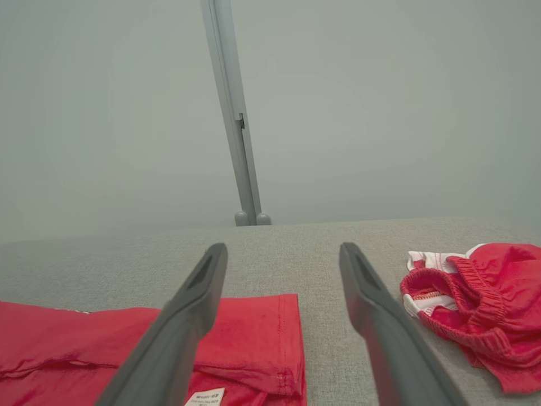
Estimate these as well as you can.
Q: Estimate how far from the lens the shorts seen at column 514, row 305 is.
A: 7.7 inches
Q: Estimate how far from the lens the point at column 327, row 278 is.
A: 12.2 inches
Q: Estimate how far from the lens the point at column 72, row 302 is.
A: 12.6 inches
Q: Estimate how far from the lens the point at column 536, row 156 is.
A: 24.1 inches
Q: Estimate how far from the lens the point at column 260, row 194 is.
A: 29.7 inches
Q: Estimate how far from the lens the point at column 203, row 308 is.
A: 3.1 inches
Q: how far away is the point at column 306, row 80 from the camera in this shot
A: 24.5 inches
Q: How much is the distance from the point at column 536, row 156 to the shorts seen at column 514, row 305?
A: 24.4 inches
